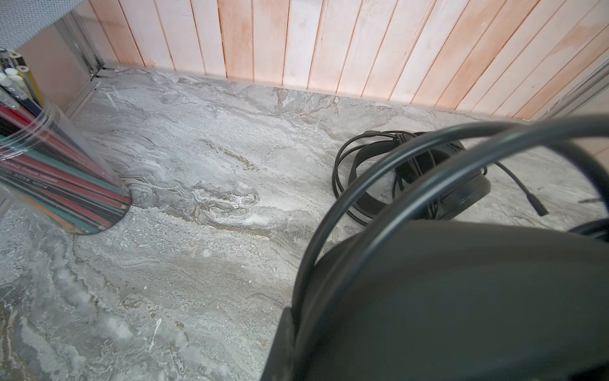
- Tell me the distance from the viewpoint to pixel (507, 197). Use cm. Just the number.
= 43.2
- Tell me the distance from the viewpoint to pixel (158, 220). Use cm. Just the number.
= 30.6
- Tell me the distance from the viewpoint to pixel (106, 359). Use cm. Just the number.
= 22.5
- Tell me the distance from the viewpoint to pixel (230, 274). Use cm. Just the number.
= 28.4
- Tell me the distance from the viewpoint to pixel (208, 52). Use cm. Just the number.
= 48.4
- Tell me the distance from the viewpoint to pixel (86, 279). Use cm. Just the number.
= 25.8
